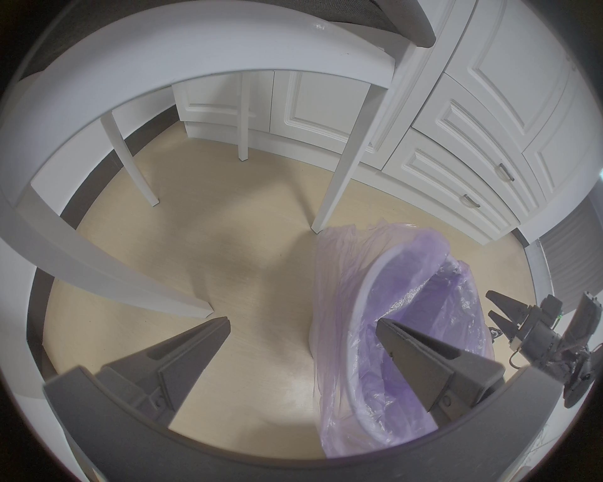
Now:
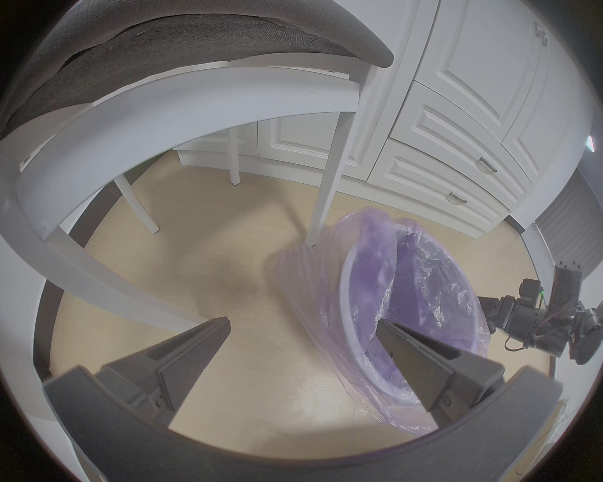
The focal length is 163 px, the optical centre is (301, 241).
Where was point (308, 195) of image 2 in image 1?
[318, 179]
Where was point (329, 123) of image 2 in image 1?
[350, 104]
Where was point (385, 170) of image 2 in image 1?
[402, 161]
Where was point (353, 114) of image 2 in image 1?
[384, 92]
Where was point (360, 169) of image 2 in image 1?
[376, 156]
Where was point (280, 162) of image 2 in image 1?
[292, 141]
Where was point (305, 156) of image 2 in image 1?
[320, 137]
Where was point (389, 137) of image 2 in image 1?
[411, 127]
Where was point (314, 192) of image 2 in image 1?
[327, 177]
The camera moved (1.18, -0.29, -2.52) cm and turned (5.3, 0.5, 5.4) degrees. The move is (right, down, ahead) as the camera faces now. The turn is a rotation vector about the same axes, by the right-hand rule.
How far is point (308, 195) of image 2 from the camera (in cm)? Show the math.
Match in image 1: (318, 179)
Lens distortion: small
Corrected for the turn = (318, 179) rotated by (-5.3, -0.5, -5.4) degrees = (311, 195)
Shift in x = 311 − 308 = 3 px, too small to triangulate
Depth ≈ 59.0 cm
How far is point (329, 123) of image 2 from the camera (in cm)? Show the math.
Match in image 1: (350, 104)
Lens distortion: too large to triangulate
Depth ≈ 41.1 cm
